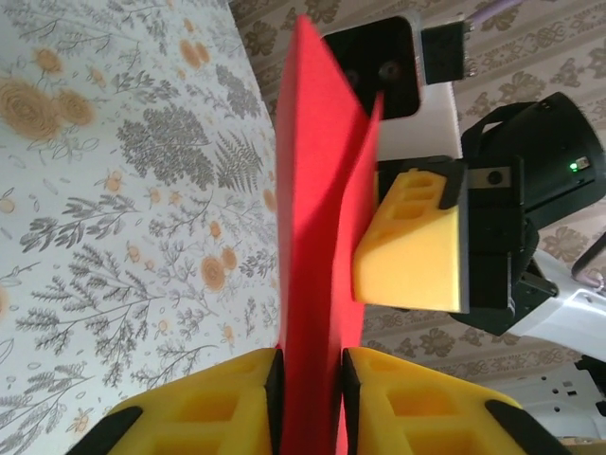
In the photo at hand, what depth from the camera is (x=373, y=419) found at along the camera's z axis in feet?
0.20

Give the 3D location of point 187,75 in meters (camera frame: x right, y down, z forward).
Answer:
(-0.155, -0.200, 0.480)

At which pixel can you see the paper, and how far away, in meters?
(317,238), 0.085 meters

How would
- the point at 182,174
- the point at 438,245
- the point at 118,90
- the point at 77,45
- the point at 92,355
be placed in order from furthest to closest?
1. the point at 182,174
2. the point at 118,90
3. the point at 77,45
4. the point at 92,355
5. the point at 438,245

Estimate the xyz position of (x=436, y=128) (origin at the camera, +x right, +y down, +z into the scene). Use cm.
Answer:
(5.7, -4.3, 16.0)

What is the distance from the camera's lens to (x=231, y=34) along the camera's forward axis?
653mm

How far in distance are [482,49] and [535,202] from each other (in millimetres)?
499

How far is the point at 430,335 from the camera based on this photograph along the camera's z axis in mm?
744

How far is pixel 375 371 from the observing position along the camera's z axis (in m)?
0.08

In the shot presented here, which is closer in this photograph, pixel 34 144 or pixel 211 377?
pixel 211 377

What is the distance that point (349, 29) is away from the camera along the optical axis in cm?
15.3

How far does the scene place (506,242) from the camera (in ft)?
0.52

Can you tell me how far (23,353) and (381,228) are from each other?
23.1 centimetres

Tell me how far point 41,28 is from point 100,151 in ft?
0.34

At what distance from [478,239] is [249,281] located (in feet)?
1.15

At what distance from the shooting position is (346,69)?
0.526 feet

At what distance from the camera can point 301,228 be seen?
83mm

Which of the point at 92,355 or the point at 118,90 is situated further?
the point at 118,90
